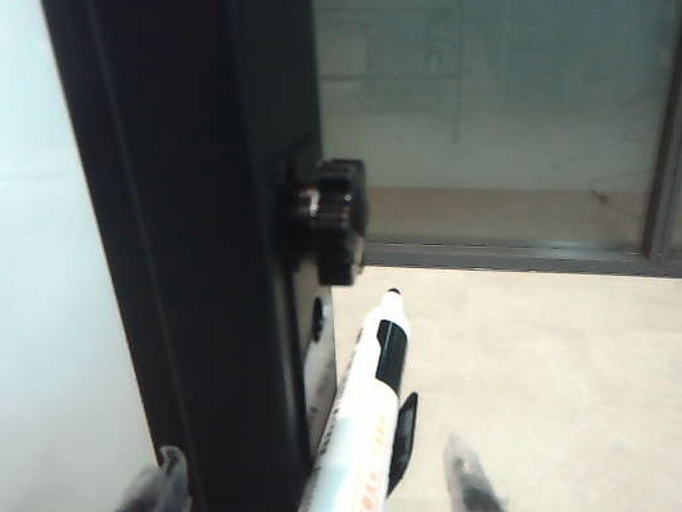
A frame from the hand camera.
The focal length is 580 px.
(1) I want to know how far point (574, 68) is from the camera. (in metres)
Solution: 1.60 meters
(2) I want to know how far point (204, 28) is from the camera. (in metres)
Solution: 0.07 meters
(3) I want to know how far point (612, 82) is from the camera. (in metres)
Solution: 1.60 meters
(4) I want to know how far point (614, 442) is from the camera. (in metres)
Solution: 1.21 meters
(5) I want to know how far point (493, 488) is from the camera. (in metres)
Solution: 1.13 meters
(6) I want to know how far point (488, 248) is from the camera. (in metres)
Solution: 1.89 meters
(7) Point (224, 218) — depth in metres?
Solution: 0.09 meters
